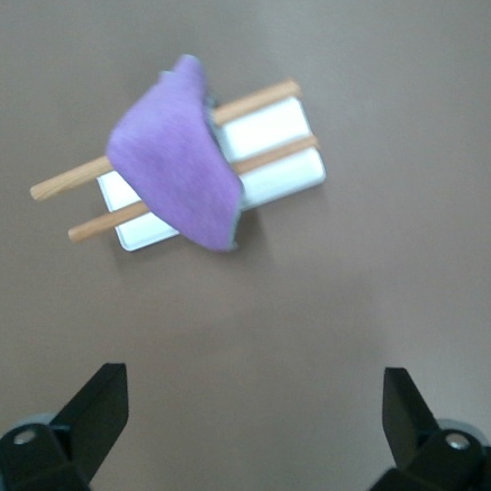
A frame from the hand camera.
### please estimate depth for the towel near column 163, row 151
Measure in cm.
34.5 cm from the camera.

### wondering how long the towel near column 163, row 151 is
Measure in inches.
Maybe 5.5 in.

